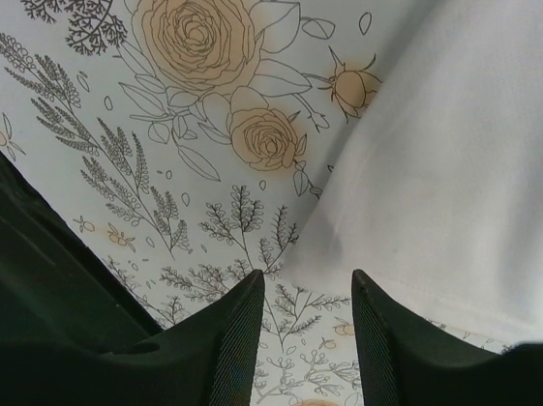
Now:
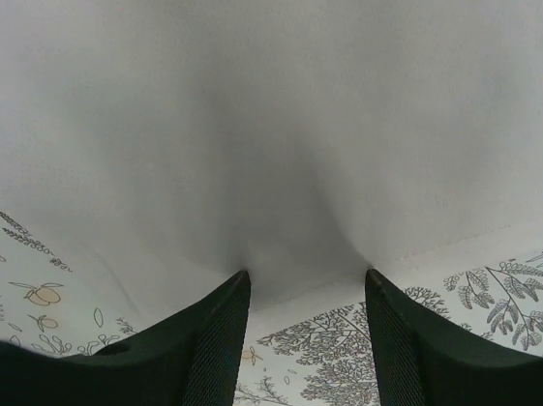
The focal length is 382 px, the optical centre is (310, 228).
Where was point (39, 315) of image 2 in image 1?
[329, 339]
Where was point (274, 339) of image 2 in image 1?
hidden
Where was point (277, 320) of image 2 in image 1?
hidden
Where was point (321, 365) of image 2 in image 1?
out of view
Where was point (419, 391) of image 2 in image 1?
on the gripper
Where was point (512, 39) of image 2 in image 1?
out of view
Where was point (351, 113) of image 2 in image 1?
out of view
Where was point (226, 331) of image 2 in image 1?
on the gripper
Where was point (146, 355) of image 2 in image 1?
on the gripper
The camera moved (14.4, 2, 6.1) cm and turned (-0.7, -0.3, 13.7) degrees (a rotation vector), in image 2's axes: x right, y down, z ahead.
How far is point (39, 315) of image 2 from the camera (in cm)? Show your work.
Match in image 1: (329, 339)
Lens distortion: small
Without the rotation = (329, 339) rotated by (0.7, 0.3, -13.7) degrees = (356, 326)
Parallax in x = 356 − 39 = 317 px
Pixels from centre = 356 − 310 = 46 px
Depth = (focal length × move right − pixels from centre × move ahead) ÷ parallax = (382 × 14.4 − 46 × 6.1) ÷ 317 = (5500.8 − 280.6) ÷ 317 = 5220.2 ÷ 317 = 16.5 cm
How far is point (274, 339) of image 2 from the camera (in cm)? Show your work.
Match in image 1: hidden, so can't triangulate
Depth by eye ≈ 18.0 cm
